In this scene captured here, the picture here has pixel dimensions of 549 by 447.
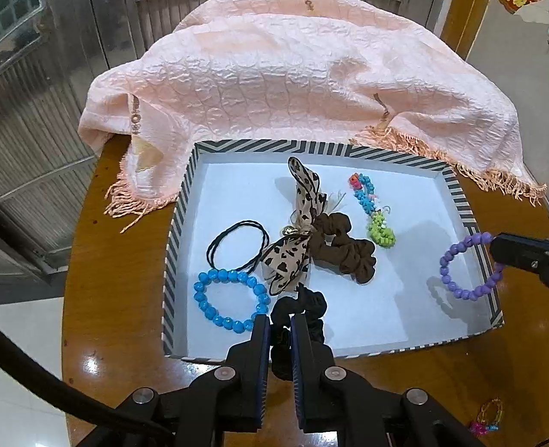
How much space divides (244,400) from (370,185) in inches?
11.09

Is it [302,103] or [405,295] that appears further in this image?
[302,103]

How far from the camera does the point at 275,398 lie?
18.6 cm

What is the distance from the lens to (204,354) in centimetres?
20.0

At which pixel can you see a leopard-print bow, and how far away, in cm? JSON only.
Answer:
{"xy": [294, 241], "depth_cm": 22.9}

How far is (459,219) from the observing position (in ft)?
0.910

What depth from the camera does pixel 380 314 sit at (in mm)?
227

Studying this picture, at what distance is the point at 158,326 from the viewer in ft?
0.705

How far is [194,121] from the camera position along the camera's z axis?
13.03 inches

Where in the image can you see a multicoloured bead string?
(374, 210)

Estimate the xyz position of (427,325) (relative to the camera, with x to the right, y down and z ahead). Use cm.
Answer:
(15.5, 9.9, 22.0)

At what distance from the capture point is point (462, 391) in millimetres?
180

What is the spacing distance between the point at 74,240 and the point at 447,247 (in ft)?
1.512

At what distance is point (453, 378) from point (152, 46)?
63.4cm

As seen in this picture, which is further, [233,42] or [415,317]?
[233,42]

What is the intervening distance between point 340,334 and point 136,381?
19.4 cm

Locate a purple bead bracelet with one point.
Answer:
(468,267)

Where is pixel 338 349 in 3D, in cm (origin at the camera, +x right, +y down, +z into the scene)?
(5.6, 10.9, 20.8)

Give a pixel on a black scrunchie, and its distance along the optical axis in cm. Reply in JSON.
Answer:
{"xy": [298, 305], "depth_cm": 12.6}

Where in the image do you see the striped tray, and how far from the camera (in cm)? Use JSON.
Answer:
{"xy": [178, 232], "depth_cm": 23.6}

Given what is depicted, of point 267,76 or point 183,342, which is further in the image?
point 267,76

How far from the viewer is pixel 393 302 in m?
0.233

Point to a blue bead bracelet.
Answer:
(229, 295)
